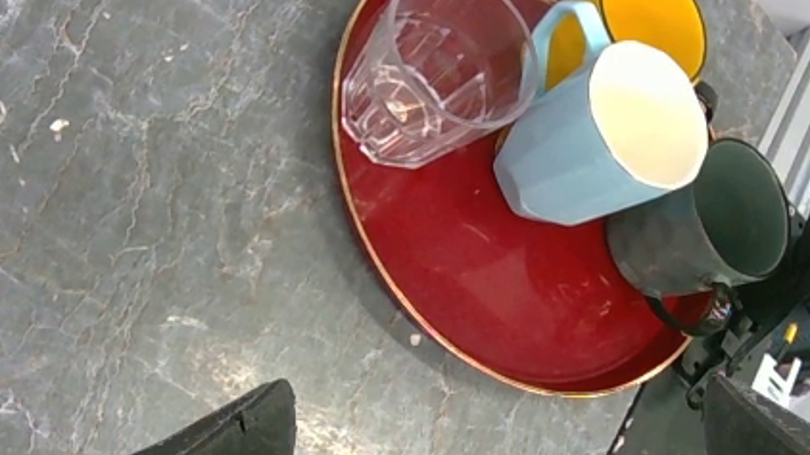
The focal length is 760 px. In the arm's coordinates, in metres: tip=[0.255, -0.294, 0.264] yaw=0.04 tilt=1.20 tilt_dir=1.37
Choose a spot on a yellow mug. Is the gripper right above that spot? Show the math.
Yellow mug: at (645, 4)
Going straight down, the gripper lands at: (228, 453)
Error right in the picture ≈ 0.211 m
Error up in the picture ≈ 0.275 m
Picture right, in the arm's axes = (cos(yaw), sin(yaw)) = (cos(0.04), sin(0.04)) = (0.999, 0.040)
Picture up, in the arm's axes = (-sin(yaw), cos(yaw)) = (-0.040, 0.999)
Move = error right · picture right + error up · picture up = 0.211 · (0.999, 0.040) + 0.275 · (-0.040, 0.999) = (0.200, 0.283) m
Target = tip + move = (0.255, -0.294) + (0.200, 0.283) = (0.455, -0.011) m
Distance to move = √(0.200² + 0.283²) = 0.347 m
Lined up (within 0.02 m)? 0.347 ≥ 0.02, so no
